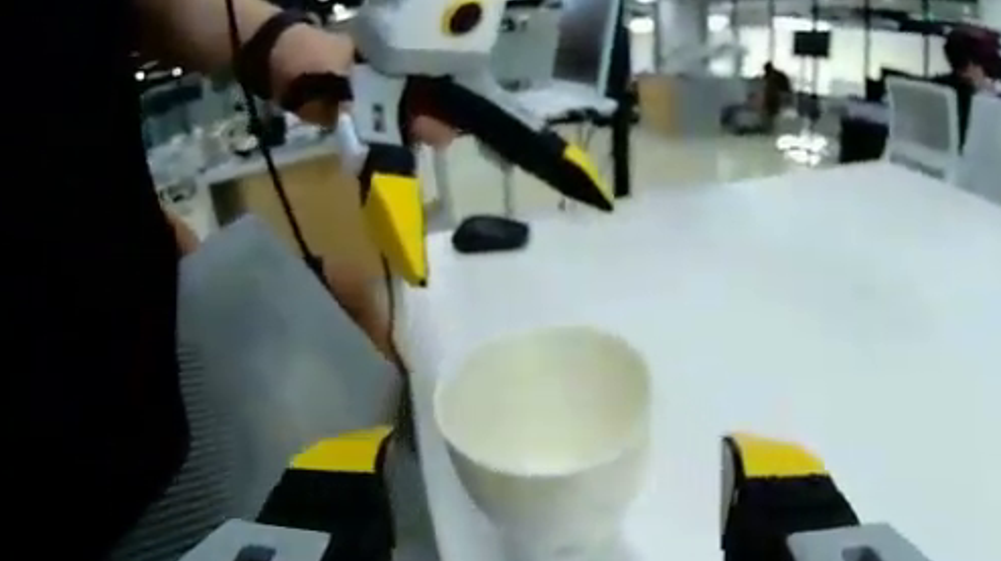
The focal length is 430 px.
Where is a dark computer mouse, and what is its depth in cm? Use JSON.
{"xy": [481, 233], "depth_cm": 51.7}
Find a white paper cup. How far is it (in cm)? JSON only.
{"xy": [544, 414], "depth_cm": 15.7}
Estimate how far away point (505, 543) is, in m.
0.184
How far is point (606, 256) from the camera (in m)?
0.491
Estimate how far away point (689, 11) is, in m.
5.397
